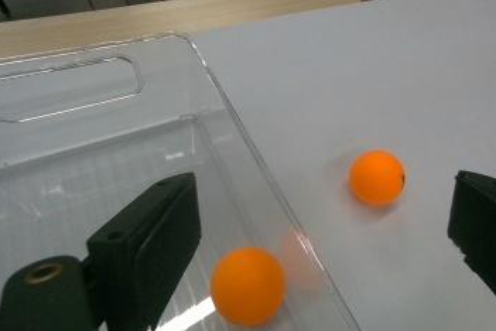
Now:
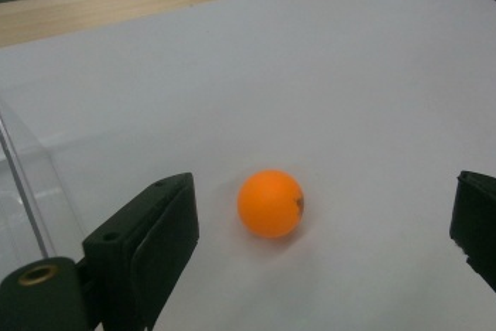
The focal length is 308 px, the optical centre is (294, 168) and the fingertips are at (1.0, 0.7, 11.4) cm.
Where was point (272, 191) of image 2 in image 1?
[381, 167]
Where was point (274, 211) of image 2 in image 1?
[382, 182]
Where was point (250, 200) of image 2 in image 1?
[363, 171]
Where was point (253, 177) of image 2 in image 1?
[364, 155]
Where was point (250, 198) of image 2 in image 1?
[364, 170]
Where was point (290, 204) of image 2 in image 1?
[395, 178]
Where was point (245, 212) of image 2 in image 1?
[355, 183]
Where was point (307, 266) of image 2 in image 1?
[399, 233]
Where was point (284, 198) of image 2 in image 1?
[391, 173]
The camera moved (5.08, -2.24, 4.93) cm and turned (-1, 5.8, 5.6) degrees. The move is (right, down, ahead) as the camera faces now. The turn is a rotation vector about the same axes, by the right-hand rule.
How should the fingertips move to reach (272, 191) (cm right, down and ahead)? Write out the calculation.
In image 1: (381, 167)
Lens distortion: small
With the camera's turn undone = (381, 167) rotated by (1, -5.8, -5.6) degrees = (347, 155)
Parallax in x = 347 - 272 = 75 px
Pixels from centre = 347 - 294 = 53 px
Depth = (focal length · move right - pixels from centre · move ahead) / parallax = (308 · 5.08 - 53 · 4.93) / 75 = (1564.64 - 261.29) / 75 = 1303.35 / 75 = 17.4 cm
Right of the camera = (x - centre x) · depth / focal length = (272 - 294) · 17.4 / 308 = -1.2 cm
Down from the camera = (y - centre y) · depth / focal length = (191 - 168) · 17.4 / 308 = 1.3 cm
Offset = (right, down, depth) - fingertips = (-1.2, 1.3, 17.4) - (1.0, 0.7, 11.4) = (-2.2, 0.6, 6.0) cm
Between the fingers? no
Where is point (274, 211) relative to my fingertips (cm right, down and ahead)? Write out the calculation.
In image 1: (382, 182)
Lens distortion: small
With the camera's turn undone = (382, 182) rotated by (1, -5.8, -5.6) degrees = (350, 169)
Parallax in x = 350 - 274 = 76 px
Pixels from centre = 350 - 294 = 56 px
Depth = (focal length · move right - pixels from centre · move ahead) / parallax = (308 · 5.08 - 56 · 4.93) / 76 = (1564.64 - 276.08) / 76 = 1288.56 / 76 = 17.0 cm
Right of the camera = (x - centre x) · depth / focal length = (274 - 294) · 17.0 / 308 = -1.1 cm
Down from the camera = (y - centre y) · depth / focal length = (211 - 168) · 17.0 / 308 = 2.4 cm
Offset = (right, down, depth) - fingertips = (-1.1, 2.4, 17.0) - (1.0, 0.7, 11.4) = (-2.1, 1.7, 5.6) cm
Between the fingers? no
